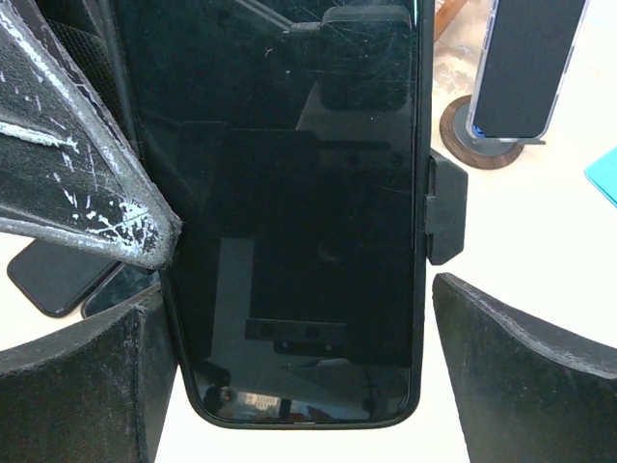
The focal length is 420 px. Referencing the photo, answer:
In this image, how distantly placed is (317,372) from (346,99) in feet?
0.249

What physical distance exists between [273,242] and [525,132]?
0.366 m

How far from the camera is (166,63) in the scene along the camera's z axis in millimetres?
90

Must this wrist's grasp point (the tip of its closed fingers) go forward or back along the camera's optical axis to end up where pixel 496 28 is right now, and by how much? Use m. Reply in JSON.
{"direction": "forward", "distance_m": 0.192}

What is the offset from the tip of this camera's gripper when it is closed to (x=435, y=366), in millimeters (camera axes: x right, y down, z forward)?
(112, 103, 221)

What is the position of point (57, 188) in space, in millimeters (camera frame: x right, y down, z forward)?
(-63, -11, 105)

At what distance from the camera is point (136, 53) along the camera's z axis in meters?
0.089

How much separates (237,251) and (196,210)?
14mm

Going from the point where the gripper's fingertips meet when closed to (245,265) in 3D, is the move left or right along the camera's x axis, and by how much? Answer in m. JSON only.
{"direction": "left", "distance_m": 0.018}

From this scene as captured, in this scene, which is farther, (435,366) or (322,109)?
(435,366)

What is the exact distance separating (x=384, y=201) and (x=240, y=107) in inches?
1.52

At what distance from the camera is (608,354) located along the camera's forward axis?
7.7cm

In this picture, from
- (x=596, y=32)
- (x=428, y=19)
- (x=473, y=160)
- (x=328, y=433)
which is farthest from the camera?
(x=596, y=32)

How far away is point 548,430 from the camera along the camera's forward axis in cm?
7.5

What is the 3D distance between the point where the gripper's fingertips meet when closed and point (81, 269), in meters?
0.313

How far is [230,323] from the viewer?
116 mm

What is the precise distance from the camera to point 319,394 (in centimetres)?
12.3

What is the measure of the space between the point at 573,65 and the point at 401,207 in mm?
532

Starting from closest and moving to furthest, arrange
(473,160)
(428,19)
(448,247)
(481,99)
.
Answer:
(428,19)
(448,247)
(481,99)
(473,160)

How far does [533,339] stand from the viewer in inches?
3.35

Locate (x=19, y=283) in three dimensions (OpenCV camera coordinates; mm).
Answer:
(-260, 46, 377)

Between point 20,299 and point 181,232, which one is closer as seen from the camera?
point 181,232

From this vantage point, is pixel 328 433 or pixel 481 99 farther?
pixel 481 99

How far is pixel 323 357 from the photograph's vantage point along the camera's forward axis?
0.118 m

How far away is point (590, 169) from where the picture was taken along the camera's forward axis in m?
0.442

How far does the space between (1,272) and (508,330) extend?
17.60 inches

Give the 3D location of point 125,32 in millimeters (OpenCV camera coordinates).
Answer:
(-38, -41, 88)
